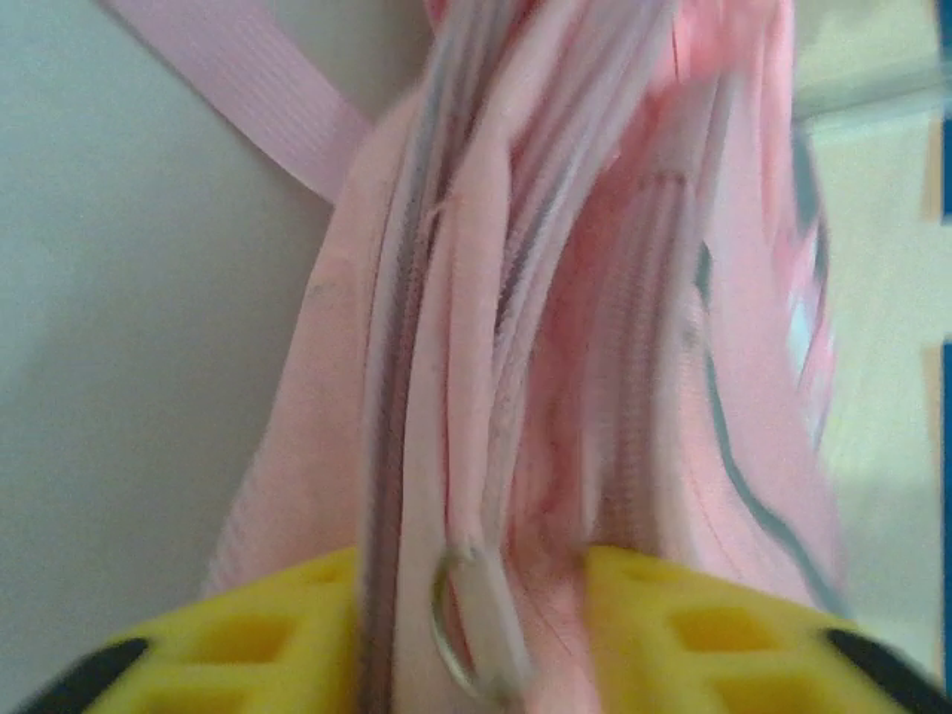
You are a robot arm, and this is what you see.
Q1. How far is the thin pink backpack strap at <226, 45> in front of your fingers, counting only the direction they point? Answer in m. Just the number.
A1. 0.098

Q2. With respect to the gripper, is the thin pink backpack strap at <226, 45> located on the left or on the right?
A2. left

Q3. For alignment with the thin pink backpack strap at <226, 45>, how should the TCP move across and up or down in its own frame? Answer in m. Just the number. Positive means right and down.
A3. [-0.066, -0.077]

